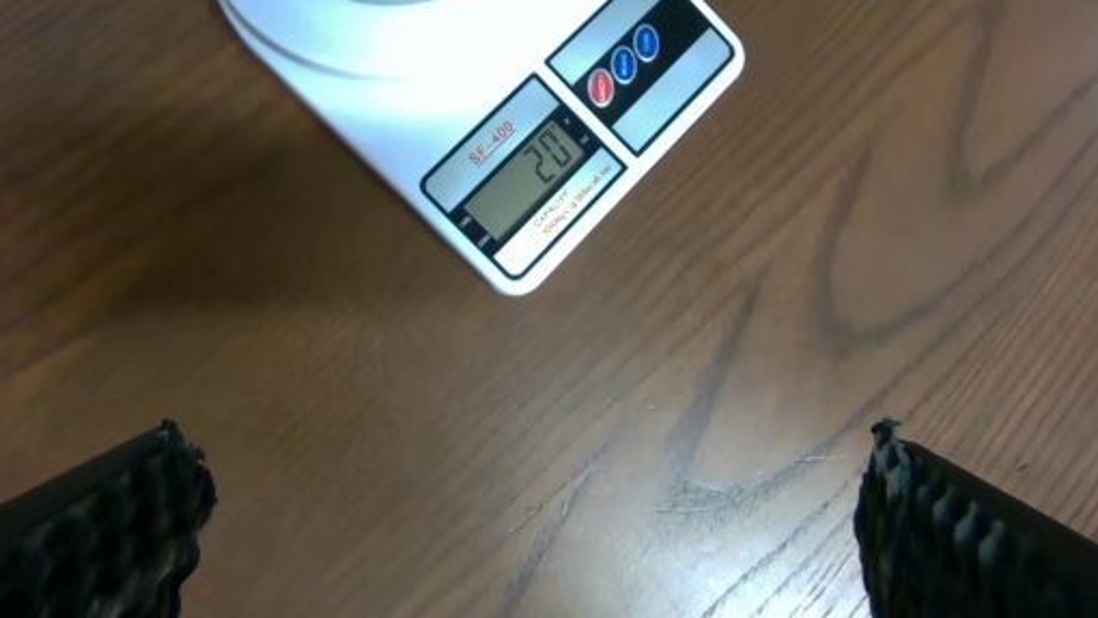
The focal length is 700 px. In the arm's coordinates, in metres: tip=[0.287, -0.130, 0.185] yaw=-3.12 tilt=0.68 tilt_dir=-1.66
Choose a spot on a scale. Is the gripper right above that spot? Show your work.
Scale: at (513, 91)
Spot straight below the gripper: (493, 416)
Offset right in the picture ≈ 0.004 m
Offset up in the picture ≈ 0.129 m
Picture right, in the arm's axes = (cos(yaw), sin(yaw)) = (cos(-3.12), sin(-3.12)) = (-1.000, -0.022)
Picture up, in the arm's axes = (-sin(yaw), cos(yaw)) = (0.022, -1.000)
Move = offset right · picture right + offset up · picture up = 0.004 · (-1.000, -0.022) + 0.129 · (0.022, -1.000) = (-0.001, -0.129) m
New position = tip + move = (0.287, -0.130) + (-0.001, -0.129) = (0.286, -0.259) m
Distance to move = √((-0.001)² + (-0.129)²) = 0.129 m
Lined up (within 0.02 m)? 0.129 ≥ 0.02, so no
